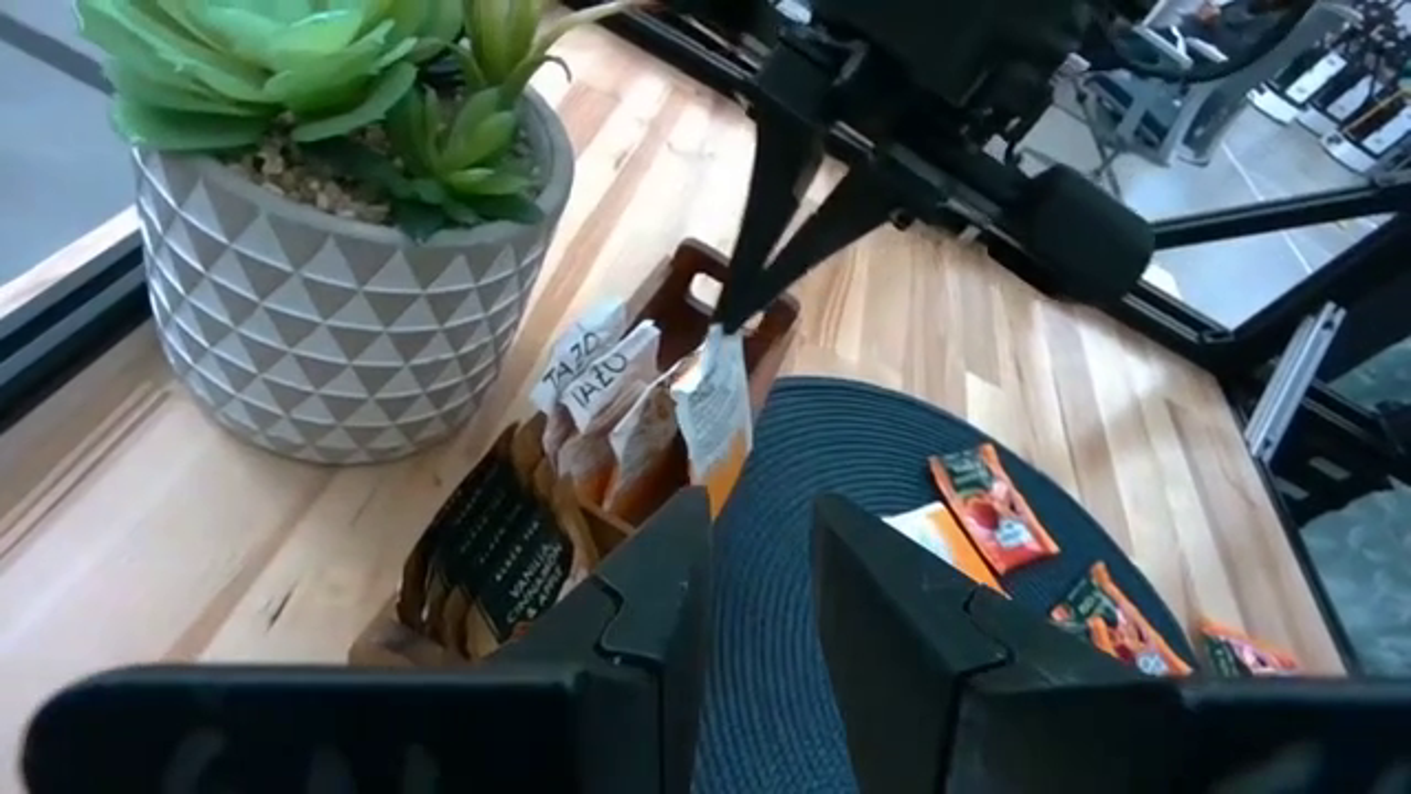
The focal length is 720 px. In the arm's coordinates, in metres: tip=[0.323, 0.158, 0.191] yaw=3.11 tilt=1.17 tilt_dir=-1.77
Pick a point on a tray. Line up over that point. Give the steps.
Tray: pixel (402, 638)
Spot straight below the gripper: below the image
Offset right in the image ≈ -0.055 m
Offset up in the image ≈ 0.027 m
Image right, in the arm's axes = (cos(yaw), sin(yaw)) = (cos(3.11), sin(3.11)) = (-1.000, 0.032)
Image up, in the arm's axes = (-sin(yaw), cos(yaw)) = (-0.032, -1.000)
Move = offset right * image right + offset up * image up = -0.055 * (-1.000, 0.032) + 0.027 * (-0.032, -1.000) = (0.054, -0.029) m
New position = tip + move = (0.323, 0.158) + (0.054, -0.029) = (0.377, 0.129) m
Length of the move = sqrt(0.054^2 + (-0.029)^2) = 0.061 m
Lined up before moving (within 0.02 m)? 0.061 >= 0.02, so no
